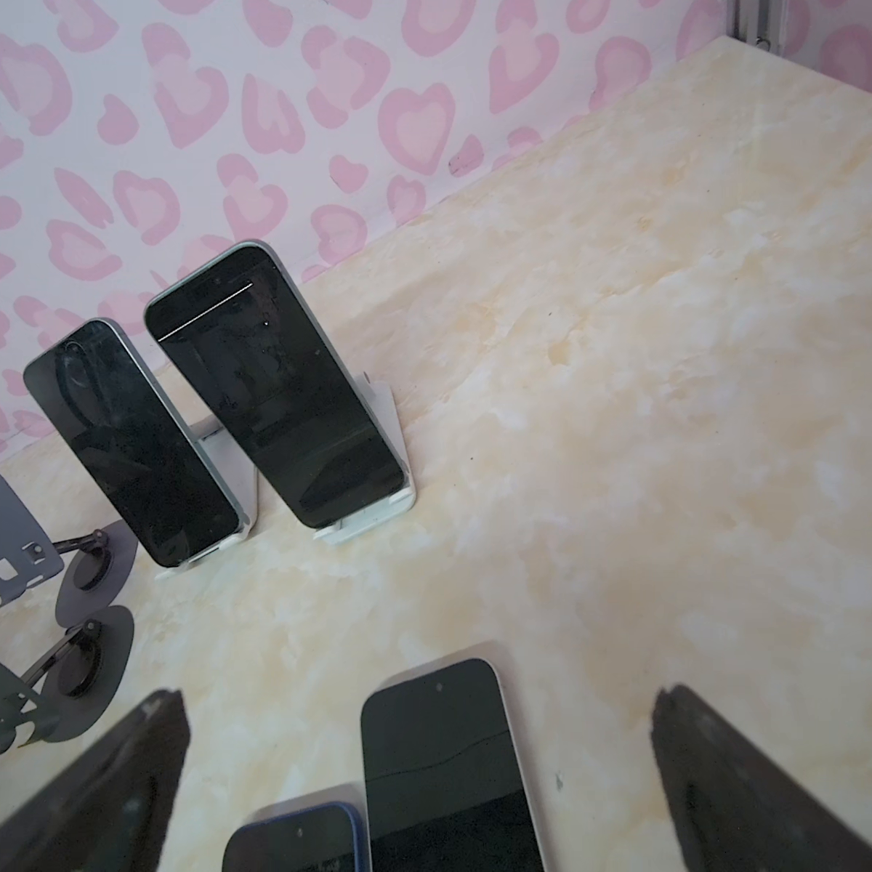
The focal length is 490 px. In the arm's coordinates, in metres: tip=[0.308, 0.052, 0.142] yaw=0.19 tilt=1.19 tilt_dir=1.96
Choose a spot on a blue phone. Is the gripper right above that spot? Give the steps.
Blue phone: at (315, 840)
Going straight down, the gripper lands at: (571, 793)
Error right in the image: about -0.110 m
Error up in the image: about -0.014 m
Image right, in the arm's axes = (cos(yaw), sin(yaw)) = (cos(0.19), sin(0.19)) = (0.982, 0.189)
Image up, in the arm's axes = (-sin(yaw), cos(yaw)) = (-0.189, 0.982)
Move = error right * image right + error up * image up = -0.110 * (0.982, 0.189) + (-0.014) * (-0.189, 0.982) = (-0.105, -0.035) m
New position = tip + move = (0.308, 0.052) + (-0.105, -0.035) = (0.203, 0.017) m
Distance to move = sqrt((-0.105)^2 + (-0.035)^2) = 0.111 m
Lined up (within 0.02 m)? 0.111 >= 0.02, so no
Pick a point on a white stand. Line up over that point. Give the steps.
White stand: at (383, 510)
Going straight down, the gripper lands at: (571, 793)
Error right in the image: about -0.082 m
Error up in the image: about 0.132 m
Image right, in the arm's axes = (cos(yaw), sin(yaw)) = (cos(0.19), sin(0.19)) = (0.982, 0.189)
Image up, in the arm's axes = (-sin(yaw), cos(yaw)) = (-0.189, 0.982)
Move = error right * image right + error up * image up = -0.082 * (0.982, 0.189) + 0.132 * (-0.189, 0.982) = (-0.105, 0.114) m
New position = tip + move = (0.308, 0.052) + (-0.105, 0.114) = (0.203, 0.166) m
Distance to move = sqrt((-0.105)^2 + 0.114^2) = 0.155 m
Lined up before moving (within 0.02 m)? 0.155 >= 0.02, so no
